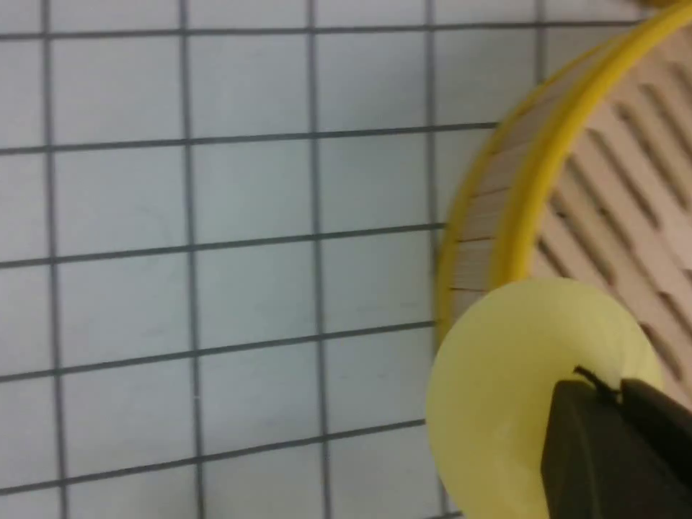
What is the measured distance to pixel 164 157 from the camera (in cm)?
25.3

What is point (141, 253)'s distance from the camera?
0.251 meters

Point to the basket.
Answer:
(559, 159)

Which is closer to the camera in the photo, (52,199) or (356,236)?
(52,199)

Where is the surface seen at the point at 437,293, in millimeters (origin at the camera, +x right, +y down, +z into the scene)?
(38, 14, 270)

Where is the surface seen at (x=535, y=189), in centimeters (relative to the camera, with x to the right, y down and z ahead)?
(5.8, -2.1, 20.2)

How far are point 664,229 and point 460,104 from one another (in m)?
0.098

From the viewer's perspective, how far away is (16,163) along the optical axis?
0.794ft

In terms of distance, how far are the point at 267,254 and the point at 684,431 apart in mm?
188

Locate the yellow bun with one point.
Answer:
[501, 389]

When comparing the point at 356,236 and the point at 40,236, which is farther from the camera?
the point at 356,236

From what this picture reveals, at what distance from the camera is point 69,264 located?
0.245 metres

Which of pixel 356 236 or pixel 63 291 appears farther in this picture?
pixel 356 236

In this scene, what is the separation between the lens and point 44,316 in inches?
9.56

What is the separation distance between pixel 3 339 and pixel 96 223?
5.4cm

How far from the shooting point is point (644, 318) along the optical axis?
0.262m

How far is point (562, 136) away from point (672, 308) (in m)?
0.111

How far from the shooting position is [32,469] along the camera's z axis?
9.46 inches

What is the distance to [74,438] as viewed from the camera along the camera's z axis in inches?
9.60
